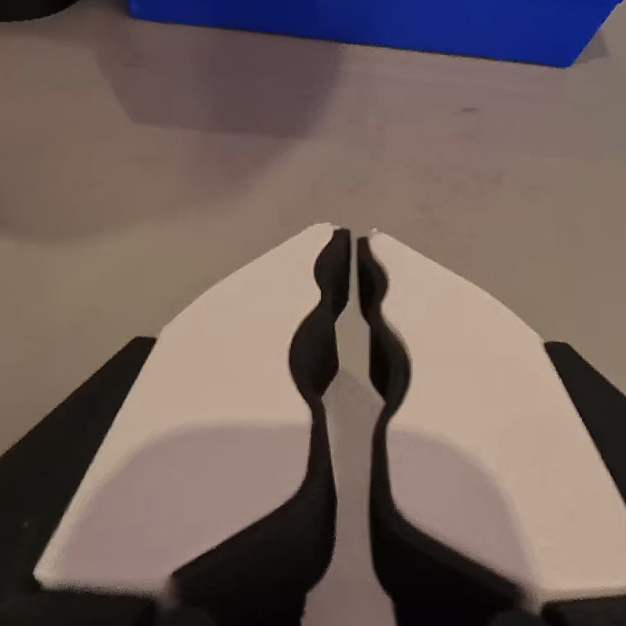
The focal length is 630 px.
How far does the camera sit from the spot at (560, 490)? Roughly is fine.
around 0.07 m
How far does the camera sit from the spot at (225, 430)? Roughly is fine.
around 0.08 m
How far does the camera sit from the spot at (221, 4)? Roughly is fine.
around 0.34 m
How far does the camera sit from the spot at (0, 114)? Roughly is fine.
around 0.30 m
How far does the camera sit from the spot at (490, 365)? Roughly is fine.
around 0.09 m
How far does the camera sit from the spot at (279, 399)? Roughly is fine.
around 0.08 m
